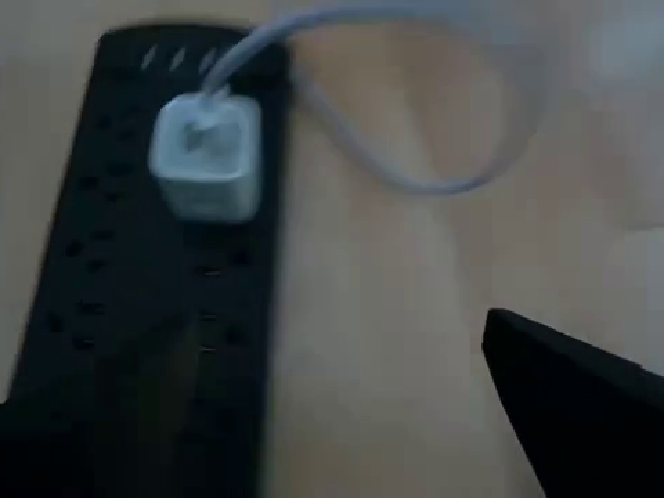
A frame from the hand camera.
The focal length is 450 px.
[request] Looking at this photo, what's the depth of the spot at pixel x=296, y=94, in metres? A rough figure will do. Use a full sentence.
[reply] Relative to the camera, the spot at pixel x=296, y=94 sits at a depth of 0.23 m.
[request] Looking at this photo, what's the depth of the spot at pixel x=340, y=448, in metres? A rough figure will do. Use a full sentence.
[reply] Relative to the camera, the spot at pixel x=340, y=448 sits at a depth of 0.18 m.
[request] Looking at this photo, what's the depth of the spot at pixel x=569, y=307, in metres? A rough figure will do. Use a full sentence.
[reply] Relative to the camera, the spot at pixel x=569, y=307 sits at a depth of 0.21 m.
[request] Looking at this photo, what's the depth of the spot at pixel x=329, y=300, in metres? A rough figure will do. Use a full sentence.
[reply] Relative to the camera, the spot at pixel x=329, y=300 sits at a depth of 0.20 m.
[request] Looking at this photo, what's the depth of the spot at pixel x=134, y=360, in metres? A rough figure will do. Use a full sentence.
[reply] Relative to the camera, the spot at pixel x=134, y=360 sits at a depth of 0.07 m.
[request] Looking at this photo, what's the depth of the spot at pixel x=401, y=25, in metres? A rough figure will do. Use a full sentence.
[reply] Relative to the camera, the spot at pixel x=401, y=25 sits at a depth of 0.26 m.
